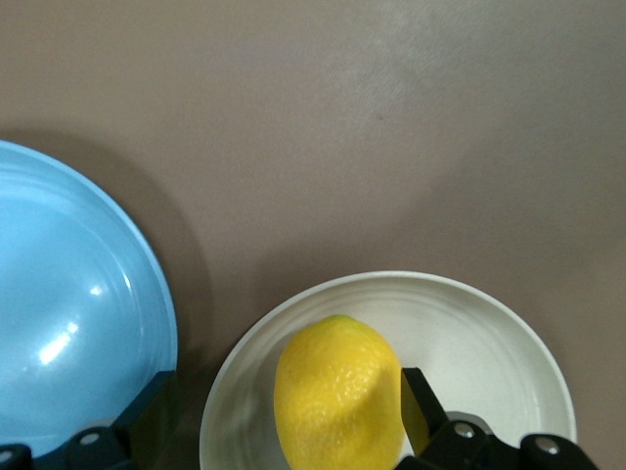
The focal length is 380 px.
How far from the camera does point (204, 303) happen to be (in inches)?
8.18

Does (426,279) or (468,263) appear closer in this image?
(426,279)

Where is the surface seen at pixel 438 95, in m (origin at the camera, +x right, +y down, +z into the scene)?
(0.065, -0.074, 0.198)

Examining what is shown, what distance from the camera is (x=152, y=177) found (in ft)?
0.655

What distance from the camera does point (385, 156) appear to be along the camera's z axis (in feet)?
0.660

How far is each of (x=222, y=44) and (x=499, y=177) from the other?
162mm

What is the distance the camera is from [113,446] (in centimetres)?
9.9

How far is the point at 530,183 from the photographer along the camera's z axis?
0.204m

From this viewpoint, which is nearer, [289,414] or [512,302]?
[289,414]

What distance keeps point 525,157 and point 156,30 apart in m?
0.205

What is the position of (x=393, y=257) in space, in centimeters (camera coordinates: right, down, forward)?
(4.3, 1.1, 20.7)

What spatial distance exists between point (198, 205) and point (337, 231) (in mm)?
76

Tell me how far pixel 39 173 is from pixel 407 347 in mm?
203

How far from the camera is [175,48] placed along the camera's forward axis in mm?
193

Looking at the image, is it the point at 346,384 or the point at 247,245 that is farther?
the point at 247,245

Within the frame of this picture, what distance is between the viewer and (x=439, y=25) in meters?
0.194

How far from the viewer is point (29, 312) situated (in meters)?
0.194

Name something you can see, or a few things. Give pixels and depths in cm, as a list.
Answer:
- lemon (337,397): 15.5 cm
